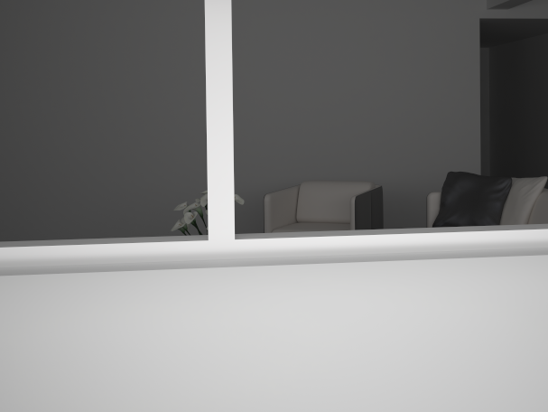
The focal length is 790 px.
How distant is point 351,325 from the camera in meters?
2.85

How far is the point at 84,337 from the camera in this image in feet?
9.23

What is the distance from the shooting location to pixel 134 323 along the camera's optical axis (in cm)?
282

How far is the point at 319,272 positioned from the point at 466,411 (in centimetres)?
75

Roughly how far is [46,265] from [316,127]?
5854 mm

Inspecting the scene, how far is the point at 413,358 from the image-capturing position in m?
2.88

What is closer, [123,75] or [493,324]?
[493,324]

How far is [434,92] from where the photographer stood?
8.14 m

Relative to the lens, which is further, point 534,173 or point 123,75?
point 534,173

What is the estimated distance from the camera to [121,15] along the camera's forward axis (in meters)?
7.90

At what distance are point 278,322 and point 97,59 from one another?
571 cm

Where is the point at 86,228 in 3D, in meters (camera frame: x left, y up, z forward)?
(1.85, -0.21, 8.14)

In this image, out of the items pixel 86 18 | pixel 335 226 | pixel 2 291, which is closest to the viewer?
pixel 2 291

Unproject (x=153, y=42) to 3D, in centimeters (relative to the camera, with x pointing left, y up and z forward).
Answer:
(120, 163, 795)

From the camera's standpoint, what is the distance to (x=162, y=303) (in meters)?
2.81

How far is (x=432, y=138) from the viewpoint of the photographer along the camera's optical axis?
820 centimetres

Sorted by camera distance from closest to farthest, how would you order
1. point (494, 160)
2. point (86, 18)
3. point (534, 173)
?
1. point (86, 18)
2. point (534, 173)
3. point (494, 160)

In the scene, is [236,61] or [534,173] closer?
[236,61]

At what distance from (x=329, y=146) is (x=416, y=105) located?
1007 mm

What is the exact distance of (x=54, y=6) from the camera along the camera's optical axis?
7.87m

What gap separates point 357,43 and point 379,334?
5617 mm

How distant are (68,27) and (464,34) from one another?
402cm

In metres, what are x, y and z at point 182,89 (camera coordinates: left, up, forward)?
(0.91, 1.17, 8.02)
